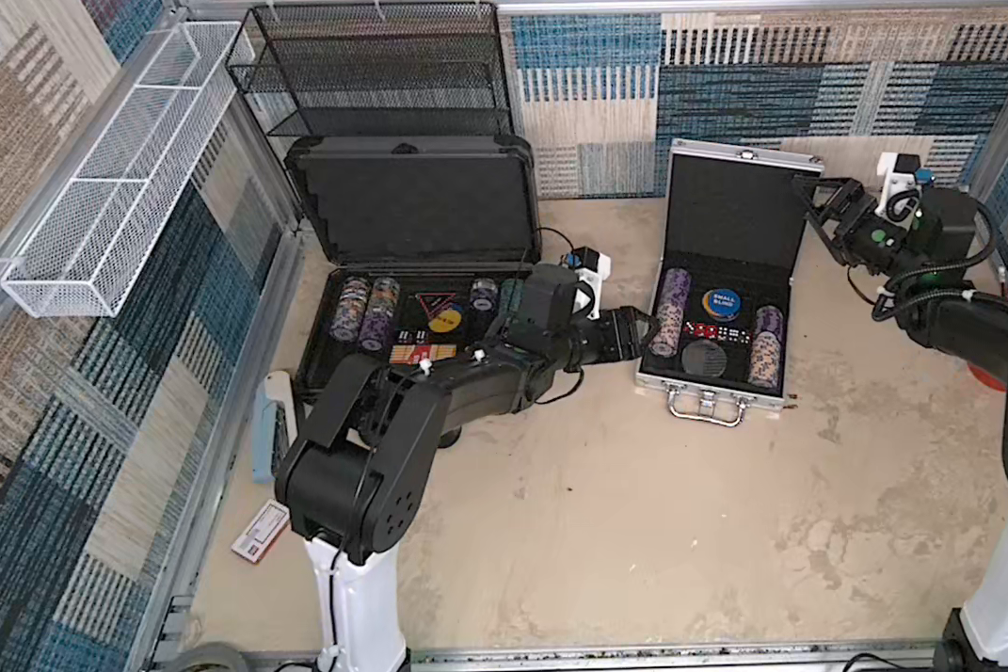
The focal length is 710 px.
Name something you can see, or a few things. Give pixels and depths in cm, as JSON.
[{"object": "purple mixed chip stack", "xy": [376, 327], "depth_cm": 102.1}, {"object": "red dice row", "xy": [693, 328], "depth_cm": 104.1}, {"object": "small purple chip stack", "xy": [483, 296], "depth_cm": 105.8}, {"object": "grey tape roll", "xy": [233, 659], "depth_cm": 77.1}, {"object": "blue orange chip stack", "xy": [344, 326], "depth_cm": 102.2}, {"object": "black mesh shelf rack", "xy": [334, 69], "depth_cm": 105.5}]
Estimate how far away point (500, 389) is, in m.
0.690
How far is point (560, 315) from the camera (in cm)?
79.9
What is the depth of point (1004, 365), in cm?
61.4
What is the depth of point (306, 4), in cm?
94.0
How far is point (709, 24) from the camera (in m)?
1.021
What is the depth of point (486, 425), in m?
0.970
